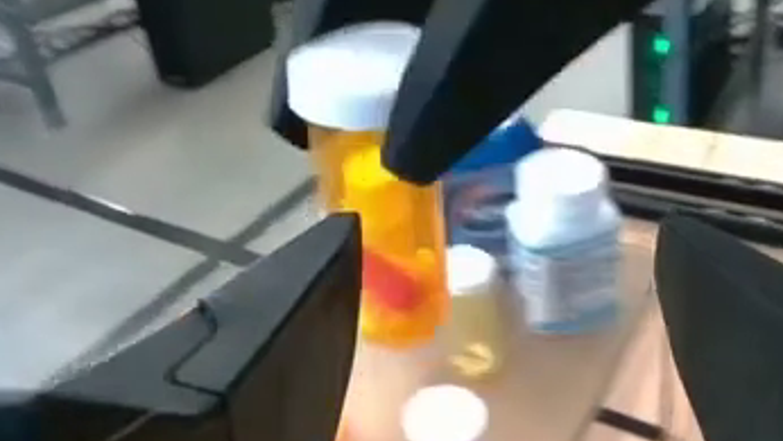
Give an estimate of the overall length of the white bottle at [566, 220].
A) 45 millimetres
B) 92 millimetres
B
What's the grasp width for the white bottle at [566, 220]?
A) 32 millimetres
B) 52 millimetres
B
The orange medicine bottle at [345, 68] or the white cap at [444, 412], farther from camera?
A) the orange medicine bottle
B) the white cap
B
